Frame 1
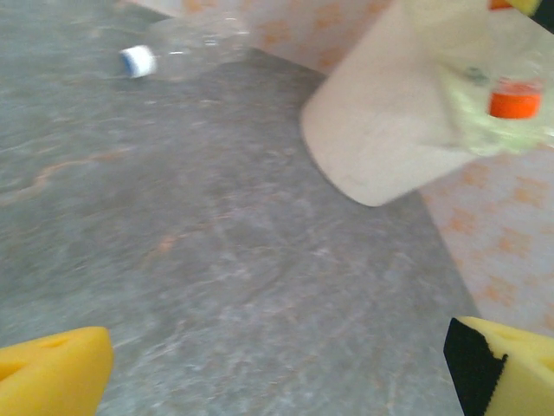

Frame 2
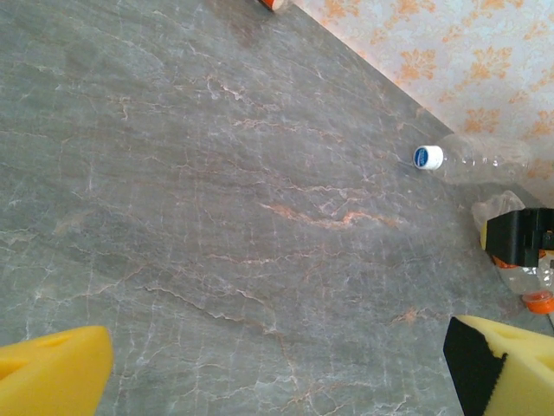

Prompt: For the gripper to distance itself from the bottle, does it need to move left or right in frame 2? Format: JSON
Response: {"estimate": "left"}

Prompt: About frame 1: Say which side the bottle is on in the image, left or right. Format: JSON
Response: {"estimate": "left"}

